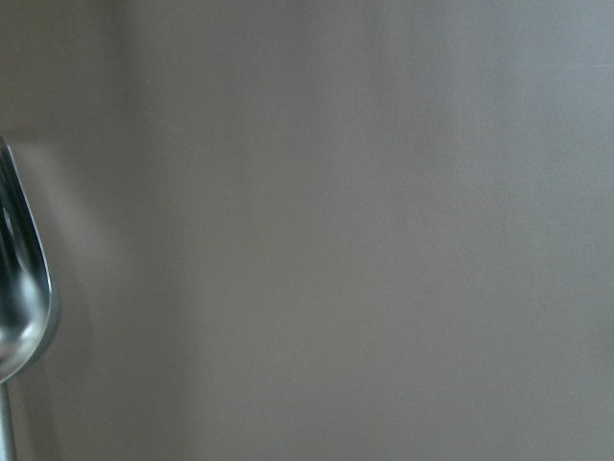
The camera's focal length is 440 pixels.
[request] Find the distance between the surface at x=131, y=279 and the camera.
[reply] Approximately 11.3 inches.
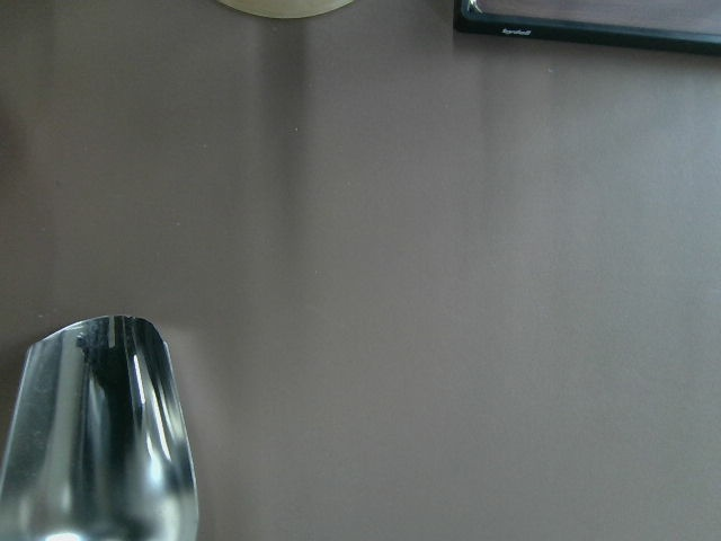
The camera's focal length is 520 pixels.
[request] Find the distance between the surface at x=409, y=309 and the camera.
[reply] Approximately 11.7 inches.
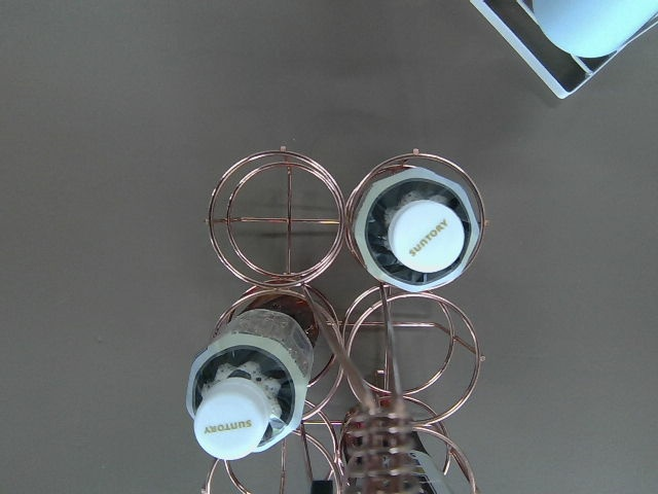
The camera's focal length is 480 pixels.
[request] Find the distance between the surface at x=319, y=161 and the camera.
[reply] Approximately 16.5 inches.
